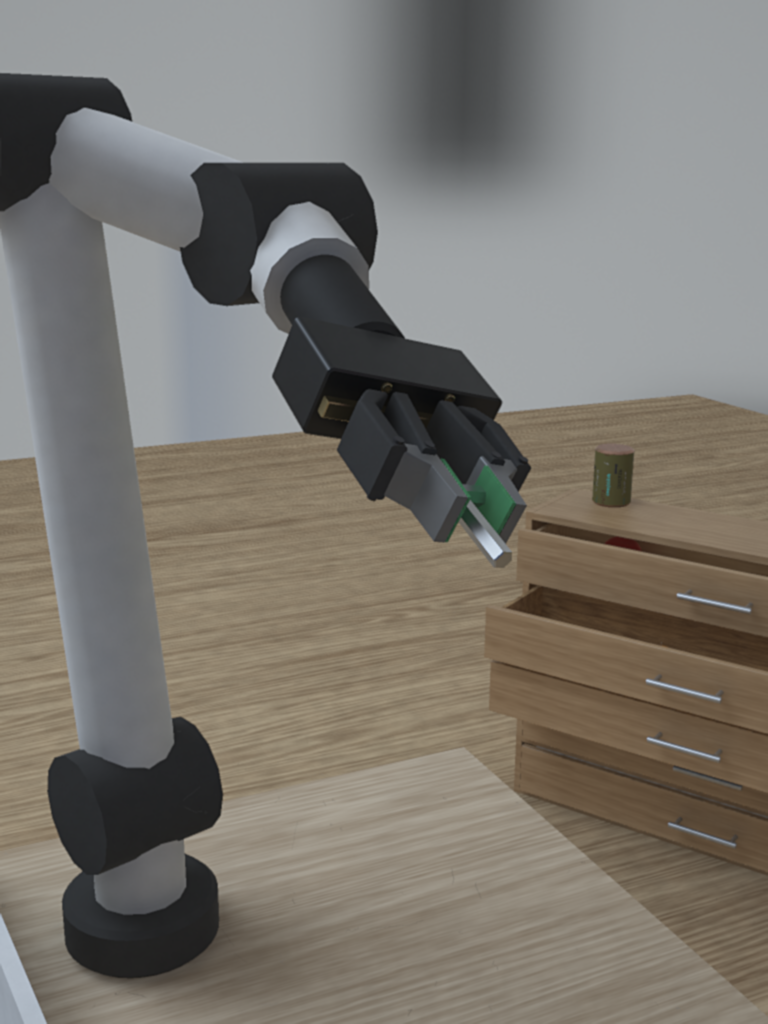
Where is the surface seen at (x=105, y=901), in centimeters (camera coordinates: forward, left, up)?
(78.3, 18.0, -25.2)

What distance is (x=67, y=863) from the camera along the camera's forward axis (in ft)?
2.940

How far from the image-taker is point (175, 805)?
30.06 inches

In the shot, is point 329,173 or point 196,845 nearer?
point 329,173

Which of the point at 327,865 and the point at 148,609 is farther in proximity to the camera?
the point at 327,865

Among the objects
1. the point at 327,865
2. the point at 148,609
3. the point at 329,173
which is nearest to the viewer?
the point at 329,173

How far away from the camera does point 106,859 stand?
74.0 cm

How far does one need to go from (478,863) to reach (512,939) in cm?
9.2

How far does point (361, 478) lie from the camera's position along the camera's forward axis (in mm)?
509

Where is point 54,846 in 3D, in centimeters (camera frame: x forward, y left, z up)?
(91.8, 25.0, -25.4)

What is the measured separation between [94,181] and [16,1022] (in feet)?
1.520

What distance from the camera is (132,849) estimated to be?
0.751 metres

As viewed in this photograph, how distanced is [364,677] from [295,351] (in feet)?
8.117

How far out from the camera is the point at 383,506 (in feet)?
14.437

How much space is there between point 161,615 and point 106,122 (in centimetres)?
275.4

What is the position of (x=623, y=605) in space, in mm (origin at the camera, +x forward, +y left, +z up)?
(2245, -444, -173)

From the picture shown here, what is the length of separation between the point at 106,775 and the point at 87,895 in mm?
109

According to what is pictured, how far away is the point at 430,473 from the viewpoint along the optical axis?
19.54 inches

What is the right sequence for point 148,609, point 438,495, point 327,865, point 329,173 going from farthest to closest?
point 327,865 → point 148,609 → point 329,173 → point 438,495

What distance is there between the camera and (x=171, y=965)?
774mm

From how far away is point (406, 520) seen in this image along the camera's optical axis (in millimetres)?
4237

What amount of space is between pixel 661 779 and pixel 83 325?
70.15 inches

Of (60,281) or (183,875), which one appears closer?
(60,281)
